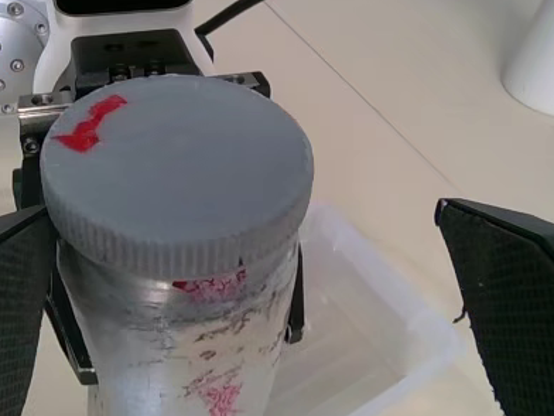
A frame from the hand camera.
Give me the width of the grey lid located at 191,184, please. roughly 1.7 inches
